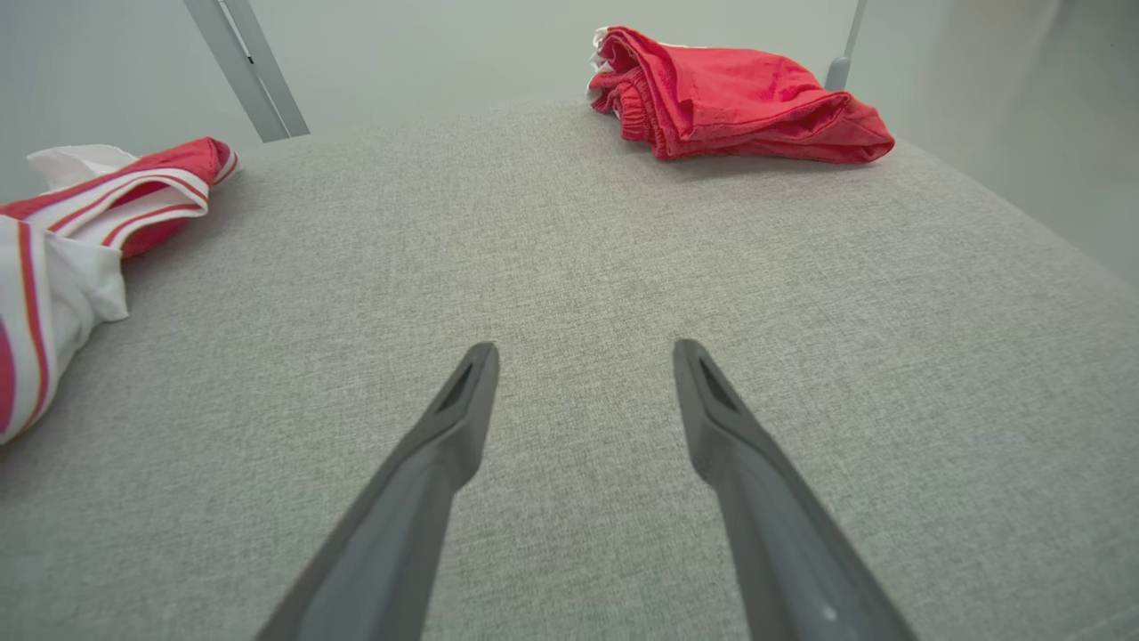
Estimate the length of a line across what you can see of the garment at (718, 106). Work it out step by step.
Physical span ≈ 19.6 cm
Edges: (590, 83), (891, 137)
Span in pixels = √((891 - 590)² + (137 - 83)²) = 306 px
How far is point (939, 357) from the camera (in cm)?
16.9
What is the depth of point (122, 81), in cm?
57.3
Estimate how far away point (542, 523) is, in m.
0.138
